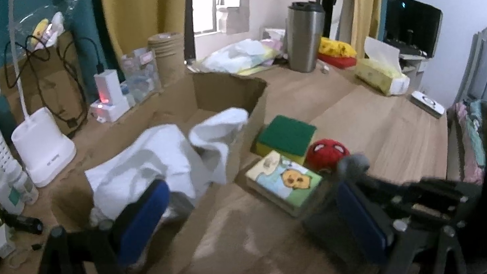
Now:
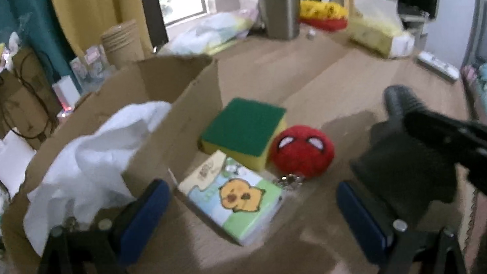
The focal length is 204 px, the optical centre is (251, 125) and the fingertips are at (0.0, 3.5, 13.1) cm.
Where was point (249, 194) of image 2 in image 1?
[302, 178]
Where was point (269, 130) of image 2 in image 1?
[306, 139]
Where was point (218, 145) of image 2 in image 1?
[272, 146]
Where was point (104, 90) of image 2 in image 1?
[166, 92]
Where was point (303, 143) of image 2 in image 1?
[331, 148]
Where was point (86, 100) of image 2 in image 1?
[151, 98]
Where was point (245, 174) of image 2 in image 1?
[296, 166]
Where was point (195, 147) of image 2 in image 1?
[250, 148]
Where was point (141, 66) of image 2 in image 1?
[195, 77]
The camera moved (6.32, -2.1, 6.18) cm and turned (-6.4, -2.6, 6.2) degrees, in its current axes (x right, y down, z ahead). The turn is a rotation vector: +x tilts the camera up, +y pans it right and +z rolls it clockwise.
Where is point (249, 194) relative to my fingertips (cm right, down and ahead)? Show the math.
Match in image 1: (302, 178)
Lens distortion: small
With the camera's turn undone = (302, 178) rotated by (6.4, 2.6, -6.2) degrees = (315, 149)
Parallax in x = 315 − 249 = 66 px
Pixels from centre = 315 − 251 = 64 px
Depth = (focal length × move right − pixels from centre × move ahead) ÷ parallax = (204 × 6.32 − 64 × 6.18) ÷ 66 = (1289.28 − 395.52) ÷ 66 = 893.76 ÷ 66 = 13.5 cm
Right of the camera ≈ -0.1 cm
Down from the camera ≈ 4.8 cm
From the fingertips = (right, down, depth) − fingertips = (-0.1, 4.8, 13.5) − (0.0, 3.5, 13.1) = (-0.1, 1.3, 0.4) cm
Between the fingers? maybe
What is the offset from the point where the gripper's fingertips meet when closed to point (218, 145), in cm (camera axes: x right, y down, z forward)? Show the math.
Match in image 1: (272, 146)
Lens distortion: small
With the camera's turn undone = (272, 146) rotated by (6.4, 2.6, -6.2) degrees = (282, 120)
Parallax in x = 282 − 218 = 64 px
Pixels from centre = 282 − 251 = 31 px
Depth = (focal length × move right − pixels from centre × move ahead) ÷ parallax = (204 × 6.32 − 31 × 6.18) ÷ 64 = (1289.28 − 191.58) ÷ 64 = 1097.7 ÷ 64 = 17.2 cm
Right of the camera = (x − centre x) × depth ÷ focal length = (218 − 251) × 17.2 ÷ 204 = -2.8 cm
Down from the camera = (y − centre y) × depth ÷ focal length = (145 − 125) × 17.2 ÷ 204 = 1.7 cm
From the fingertips = (right, down, depth) − fingertips = (-2.8, 1.7, 17.2) − (0.0, 3.5, 13.1) = (-2.8, -1.8, 4.1) cm
Between the fingers? no
